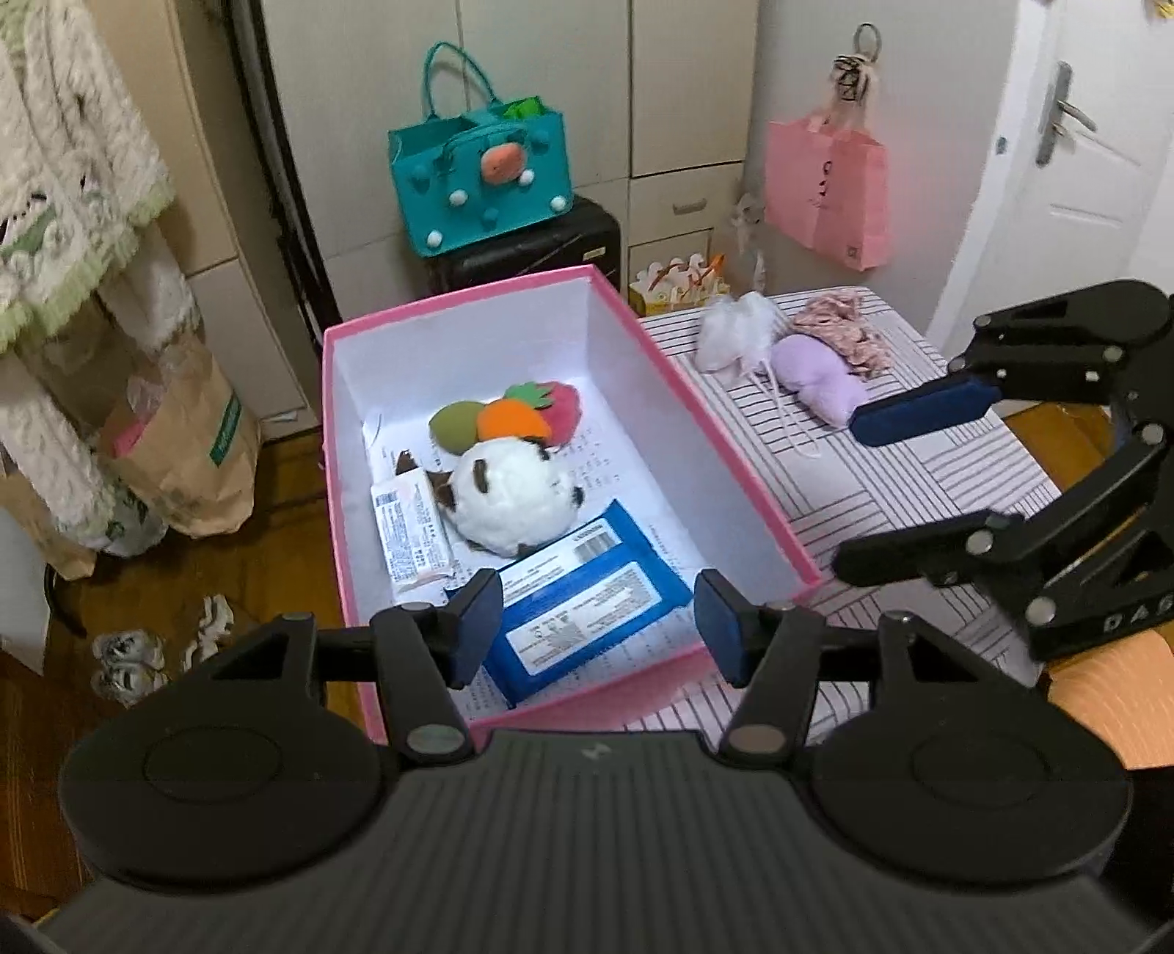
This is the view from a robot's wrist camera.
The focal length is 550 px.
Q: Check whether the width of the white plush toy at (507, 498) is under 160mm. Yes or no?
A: Yes.
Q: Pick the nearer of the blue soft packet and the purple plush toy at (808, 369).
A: Of the blue soft packet and the purple plush toy at (808, 369), the camera is closer to the blue soft packet.
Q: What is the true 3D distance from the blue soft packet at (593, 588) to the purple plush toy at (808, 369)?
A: Straight-line distance, the blue soft packet at (593, 588) to the purple plush toy at (808, 369): 265mm.
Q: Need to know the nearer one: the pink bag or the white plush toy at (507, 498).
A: Measured from the camera, the closer of the pink bag and the white plush toy at (507, 498) is the white plush toy.
